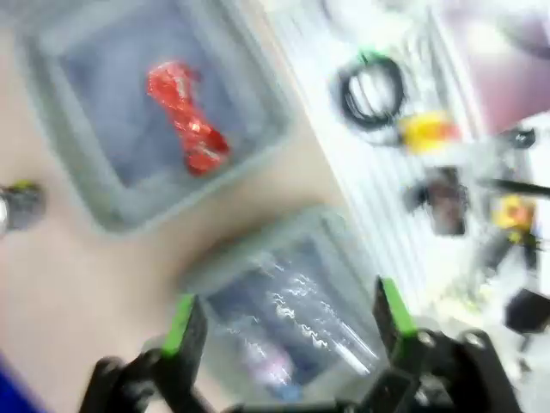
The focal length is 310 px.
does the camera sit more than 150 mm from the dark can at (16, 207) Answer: Yes
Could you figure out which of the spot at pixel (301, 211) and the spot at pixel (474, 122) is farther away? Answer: The spot at pixel (474, 122)
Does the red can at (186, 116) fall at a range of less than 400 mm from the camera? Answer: Yes
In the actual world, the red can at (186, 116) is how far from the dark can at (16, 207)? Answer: 215 mm
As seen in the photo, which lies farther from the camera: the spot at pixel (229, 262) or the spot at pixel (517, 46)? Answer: The spot at pixel (517, 46)
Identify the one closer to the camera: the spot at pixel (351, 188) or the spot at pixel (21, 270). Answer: The spot at pixel (21, 270)
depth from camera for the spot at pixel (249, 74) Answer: 336 mm
